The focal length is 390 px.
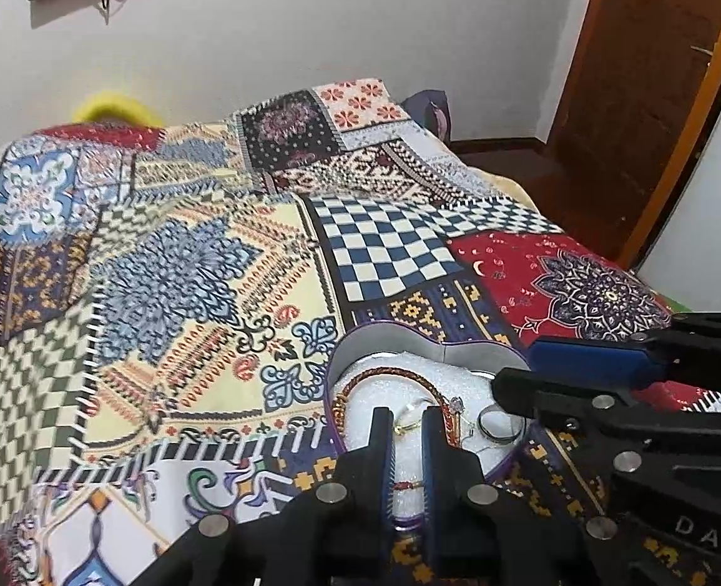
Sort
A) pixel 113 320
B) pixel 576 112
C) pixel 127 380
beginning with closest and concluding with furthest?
1. pixel 127 380
2. pixel 113 320
3. pixel 576 112

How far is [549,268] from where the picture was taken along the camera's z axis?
260mm

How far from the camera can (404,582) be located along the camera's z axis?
0.129m

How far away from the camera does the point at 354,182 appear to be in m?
0.498

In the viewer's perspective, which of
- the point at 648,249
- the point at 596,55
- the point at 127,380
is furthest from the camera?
the point at 596,55

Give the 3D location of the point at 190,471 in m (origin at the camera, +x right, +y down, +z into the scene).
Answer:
(-0.081, 0.079, 0.151)

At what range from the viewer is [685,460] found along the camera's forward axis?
0.186 feet

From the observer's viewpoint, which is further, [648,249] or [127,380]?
[648,249]

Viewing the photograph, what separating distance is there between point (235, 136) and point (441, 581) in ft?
2.168

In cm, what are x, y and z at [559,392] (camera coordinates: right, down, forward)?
(6.7, 3.3, 11.4)

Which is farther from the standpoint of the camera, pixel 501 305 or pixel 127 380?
pixel 501 305

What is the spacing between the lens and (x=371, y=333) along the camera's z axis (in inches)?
7.61

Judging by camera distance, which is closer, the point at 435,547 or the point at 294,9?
the point at 435,547

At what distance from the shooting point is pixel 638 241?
3.196 feet

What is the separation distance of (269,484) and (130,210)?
14.90 inches

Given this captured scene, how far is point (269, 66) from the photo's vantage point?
1.119 metres

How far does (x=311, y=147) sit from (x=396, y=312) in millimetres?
406

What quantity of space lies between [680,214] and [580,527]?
120.9 cm

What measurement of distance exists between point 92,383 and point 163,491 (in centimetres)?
10.0

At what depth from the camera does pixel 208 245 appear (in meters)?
0.256

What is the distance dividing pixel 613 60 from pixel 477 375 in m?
1.902

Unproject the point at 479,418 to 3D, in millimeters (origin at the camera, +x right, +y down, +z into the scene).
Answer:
(54, 58, 165)

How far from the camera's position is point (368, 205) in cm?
32.3
